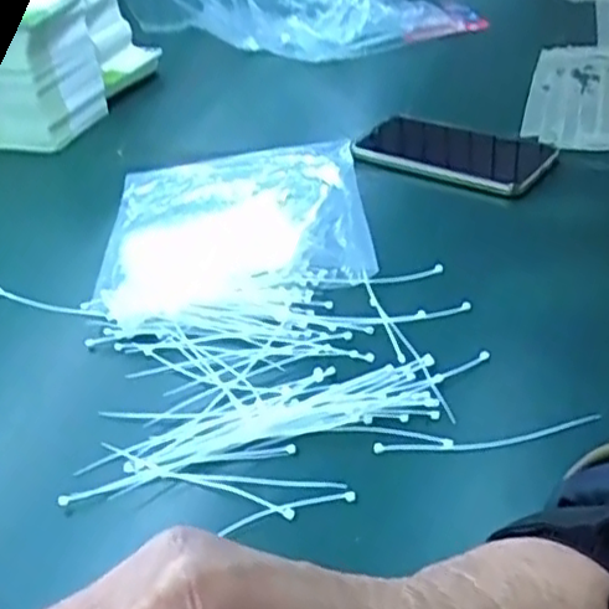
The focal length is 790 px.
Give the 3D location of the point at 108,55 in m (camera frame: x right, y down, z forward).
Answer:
(-0.207, -0.264, 0.840)

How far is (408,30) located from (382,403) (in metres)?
0.581

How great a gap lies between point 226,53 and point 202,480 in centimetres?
62.4

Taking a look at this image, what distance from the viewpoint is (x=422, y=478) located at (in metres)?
0.397

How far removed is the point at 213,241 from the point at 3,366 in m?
0.165

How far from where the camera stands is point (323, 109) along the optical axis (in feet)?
2.792

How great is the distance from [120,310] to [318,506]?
20.3 cm

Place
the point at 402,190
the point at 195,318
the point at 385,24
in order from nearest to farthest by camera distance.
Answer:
the point at 195,318
the point at 402,190
the point at 385,24

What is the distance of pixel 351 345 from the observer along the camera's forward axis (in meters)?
0.476

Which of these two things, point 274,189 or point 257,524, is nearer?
point 257,524

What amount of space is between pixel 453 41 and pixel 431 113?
9.8 cm

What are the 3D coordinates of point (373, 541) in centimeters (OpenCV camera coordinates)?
(3.3, 11.3, 37.5)

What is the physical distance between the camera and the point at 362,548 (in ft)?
1.222

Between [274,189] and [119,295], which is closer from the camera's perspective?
[119,295]

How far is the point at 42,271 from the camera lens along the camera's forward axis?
1.893 ft

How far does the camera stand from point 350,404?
427 millimetres

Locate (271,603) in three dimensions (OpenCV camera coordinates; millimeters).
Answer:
(-8, 69, 181)

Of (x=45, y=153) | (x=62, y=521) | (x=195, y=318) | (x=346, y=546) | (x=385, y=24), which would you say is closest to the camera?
(x=346, y=546)

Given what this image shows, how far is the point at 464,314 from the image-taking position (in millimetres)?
493

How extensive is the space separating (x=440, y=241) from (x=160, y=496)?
0.265 m

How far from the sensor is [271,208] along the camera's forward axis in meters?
0.614

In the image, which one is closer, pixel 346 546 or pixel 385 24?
pixel 346 546

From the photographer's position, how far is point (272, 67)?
2.936ft
